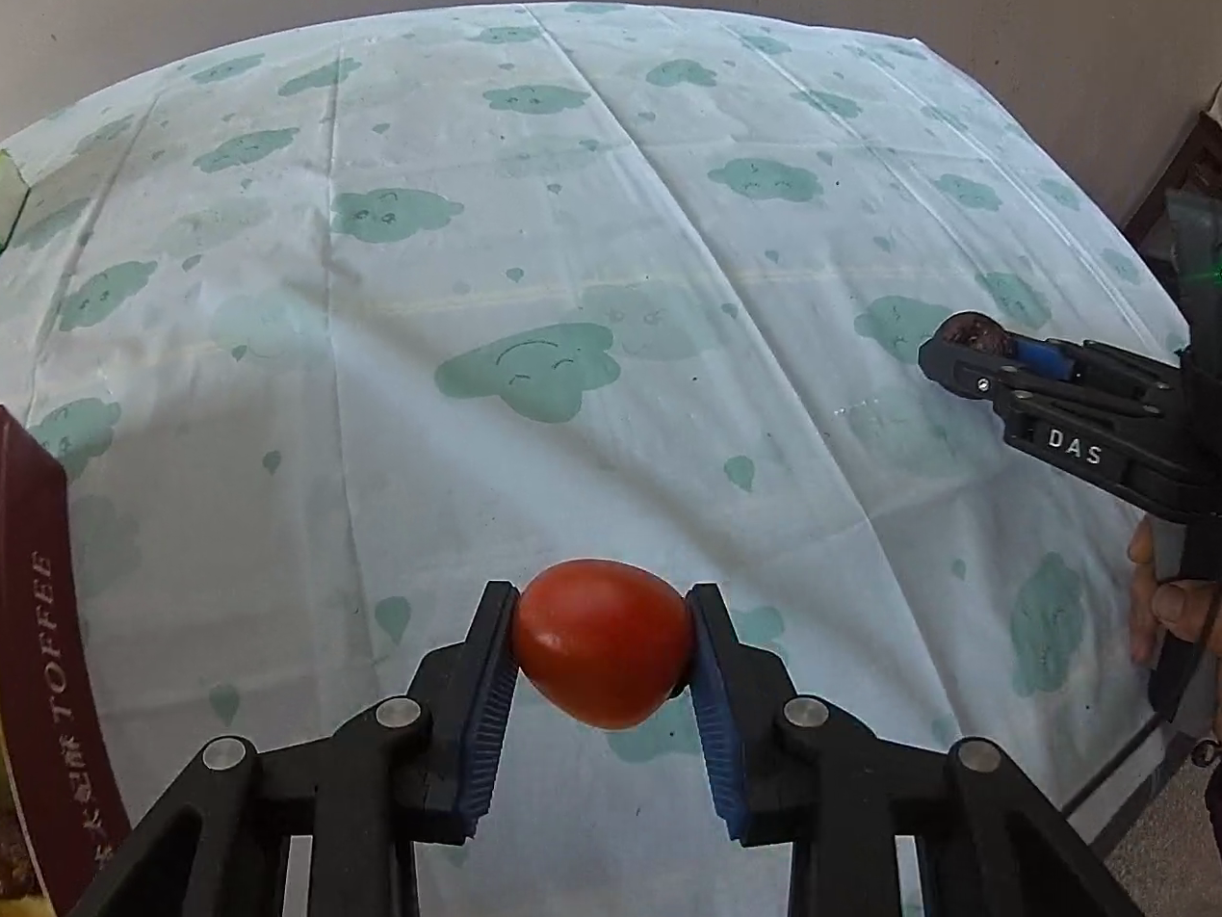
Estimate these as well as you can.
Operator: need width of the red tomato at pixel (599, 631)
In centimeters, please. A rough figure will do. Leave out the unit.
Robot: 3
